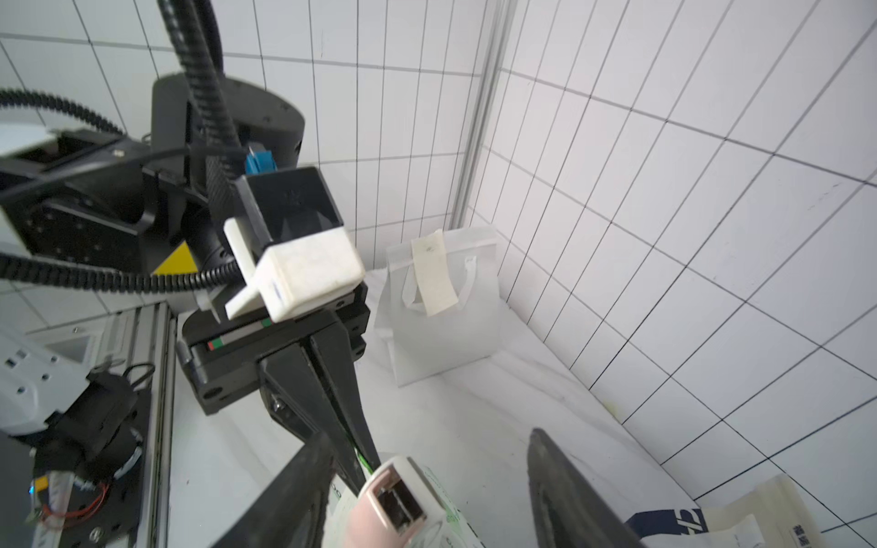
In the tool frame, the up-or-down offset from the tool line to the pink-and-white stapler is 5 centimetres down.
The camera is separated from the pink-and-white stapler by 12 centimetres.
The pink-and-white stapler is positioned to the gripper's left.
